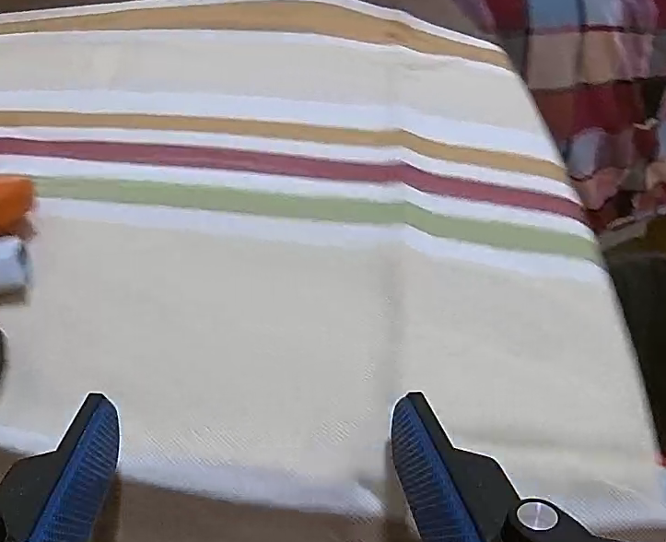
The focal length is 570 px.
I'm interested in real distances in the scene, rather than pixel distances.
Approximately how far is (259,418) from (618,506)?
3.65 inches

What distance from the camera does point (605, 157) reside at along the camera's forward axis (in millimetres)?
594

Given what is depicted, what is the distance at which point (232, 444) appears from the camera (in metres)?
0.127

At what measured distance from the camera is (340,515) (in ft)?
0.384

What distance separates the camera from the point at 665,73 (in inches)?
21.84

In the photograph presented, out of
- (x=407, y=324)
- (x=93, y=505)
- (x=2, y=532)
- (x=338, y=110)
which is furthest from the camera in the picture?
(x=338, y=110)

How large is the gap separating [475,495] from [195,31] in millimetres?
246

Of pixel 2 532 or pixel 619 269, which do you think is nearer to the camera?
pixel 2 532

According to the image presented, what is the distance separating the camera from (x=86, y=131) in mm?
206

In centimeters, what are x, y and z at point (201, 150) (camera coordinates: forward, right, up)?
(19.9, -4.7, 4.4)

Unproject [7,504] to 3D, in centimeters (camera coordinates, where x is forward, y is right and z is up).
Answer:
(7.4, -5.0, -3.8)

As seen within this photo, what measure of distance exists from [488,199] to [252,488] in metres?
0.123

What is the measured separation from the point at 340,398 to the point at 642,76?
582 mm

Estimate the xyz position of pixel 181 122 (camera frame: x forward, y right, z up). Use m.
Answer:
(0.210, -0.058, 0.058)

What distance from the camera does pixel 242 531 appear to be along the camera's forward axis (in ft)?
0.374

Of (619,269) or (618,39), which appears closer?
(619,269)

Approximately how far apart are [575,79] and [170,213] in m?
0.453

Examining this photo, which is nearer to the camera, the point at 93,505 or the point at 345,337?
the point at 93,505

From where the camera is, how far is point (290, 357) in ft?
0.475

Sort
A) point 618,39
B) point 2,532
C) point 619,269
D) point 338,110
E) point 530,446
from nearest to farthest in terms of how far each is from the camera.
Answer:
1. point 2,532
2. point 530,446
3. point 338,110
4. point 619,269
5. point 618,39

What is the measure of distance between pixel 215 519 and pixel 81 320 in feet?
0.227

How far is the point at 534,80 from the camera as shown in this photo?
1.530ft

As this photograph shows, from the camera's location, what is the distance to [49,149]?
0.198 m
